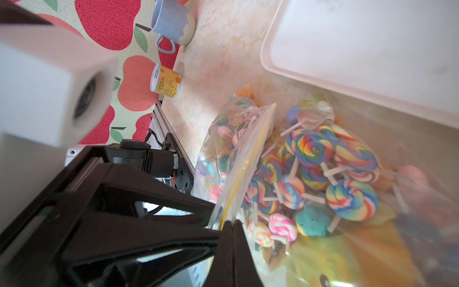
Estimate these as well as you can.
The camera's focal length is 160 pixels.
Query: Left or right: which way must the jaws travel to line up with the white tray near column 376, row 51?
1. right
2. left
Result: 1.
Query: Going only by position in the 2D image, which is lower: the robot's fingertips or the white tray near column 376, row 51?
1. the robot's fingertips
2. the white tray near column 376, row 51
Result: 1.
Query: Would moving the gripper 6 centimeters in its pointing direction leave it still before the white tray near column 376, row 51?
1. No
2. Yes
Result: 2.
